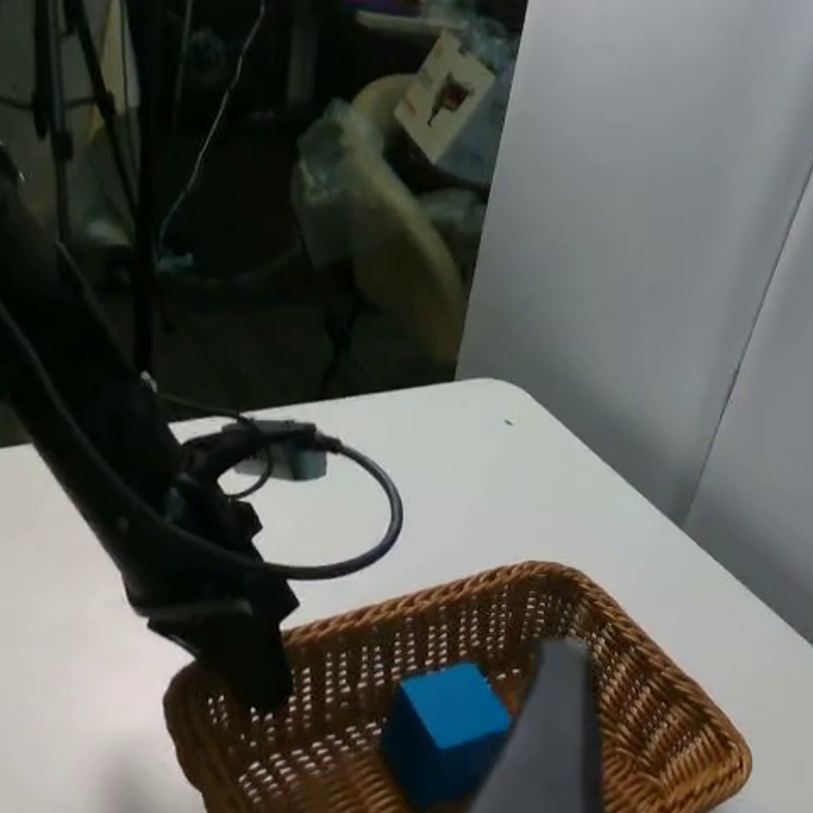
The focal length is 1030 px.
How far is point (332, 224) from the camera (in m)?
2.255
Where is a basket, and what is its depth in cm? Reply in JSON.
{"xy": [644, 678], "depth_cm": 64.3}
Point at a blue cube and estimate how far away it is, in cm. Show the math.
Pixel: (449, 732)
Edge pixels: (386, 763), (504, 704)
Size in pixels = √((504 - 386)² + (763 - 704)²) = 132 px
Real size ≈ 7.8 cm
Distance = focal length × real size / size in pixels = 1030 × 7.8 / 132 = 60.9 cm
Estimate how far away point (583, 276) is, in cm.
103.6
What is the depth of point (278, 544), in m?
0.767
